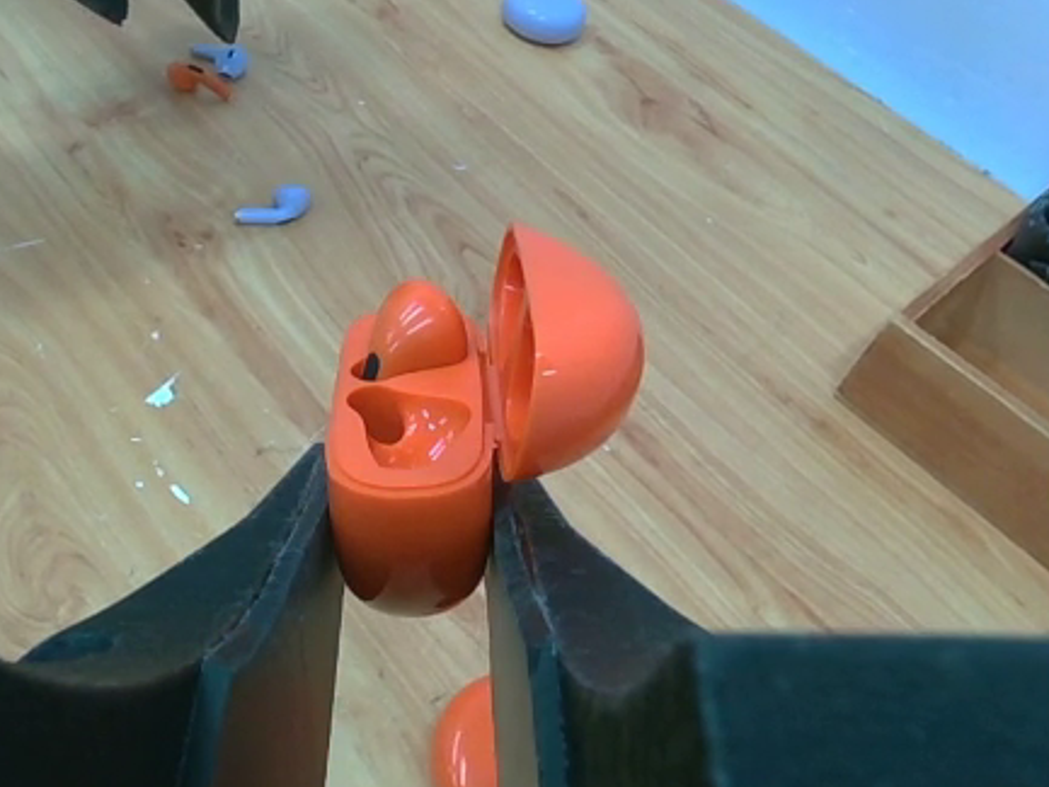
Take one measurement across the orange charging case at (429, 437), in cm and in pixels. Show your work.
Real size ≈ 4.8 cm
Endpoints: (337, 543), (587, 260)
Size in pixels = √((587 - 337)² + (543 - 260)²) = 378 px
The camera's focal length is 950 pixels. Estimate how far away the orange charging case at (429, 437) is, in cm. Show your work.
Distance = focal length × real size / size in pixels = 950 × 4.8 / 378 = 12.1 cm
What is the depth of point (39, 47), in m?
0.45
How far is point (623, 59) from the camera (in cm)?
55.8
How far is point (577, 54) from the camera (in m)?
0.55
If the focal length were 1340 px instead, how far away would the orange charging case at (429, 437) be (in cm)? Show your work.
Distance = focal length × real size / size in pixels = 1340 × 4.8 / 378 = 17.0 cm
